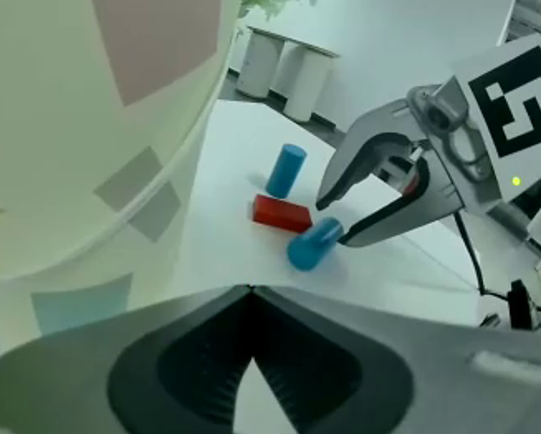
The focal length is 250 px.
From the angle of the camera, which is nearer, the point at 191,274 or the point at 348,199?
the point at 191,274

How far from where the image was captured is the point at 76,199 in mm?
61

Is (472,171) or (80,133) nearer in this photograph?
(80,133)

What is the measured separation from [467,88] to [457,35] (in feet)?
8.018

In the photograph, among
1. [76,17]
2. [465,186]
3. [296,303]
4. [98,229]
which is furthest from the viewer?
[465,186]

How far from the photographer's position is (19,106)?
3.6 cm

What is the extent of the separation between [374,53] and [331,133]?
88.5 cm

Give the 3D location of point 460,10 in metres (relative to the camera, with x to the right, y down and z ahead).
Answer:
(1.678, -1.608, 1.383)

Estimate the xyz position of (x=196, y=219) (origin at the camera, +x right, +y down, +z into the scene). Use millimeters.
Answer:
(-66, 3, 220)

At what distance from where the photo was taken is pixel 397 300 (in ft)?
0.774

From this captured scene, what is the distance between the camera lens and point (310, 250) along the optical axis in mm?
218

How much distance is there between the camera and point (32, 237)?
0.192 feet

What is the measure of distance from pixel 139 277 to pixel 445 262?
1.214 ft

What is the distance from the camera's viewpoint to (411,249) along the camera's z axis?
12.46 inches

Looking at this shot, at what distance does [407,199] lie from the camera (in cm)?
17.9

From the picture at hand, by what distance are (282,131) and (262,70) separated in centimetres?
240.1

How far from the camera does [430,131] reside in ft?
0.523

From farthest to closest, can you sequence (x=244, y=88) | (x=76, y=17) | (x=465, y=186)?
(x=244, y=88), (x=465, y=186), (x=76, y=17)

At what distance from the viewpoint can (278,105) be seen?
8.461 feet

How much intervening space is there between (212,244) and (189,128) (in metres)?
0.138

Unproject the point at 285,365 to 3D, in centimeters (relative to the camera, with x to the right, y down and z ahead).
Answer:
(0.6, 5.7, 9.3)

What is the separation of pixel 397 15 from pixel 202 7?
266.6 centimetres

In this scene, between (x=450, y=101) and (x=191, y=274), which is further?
(x=191, y=274)
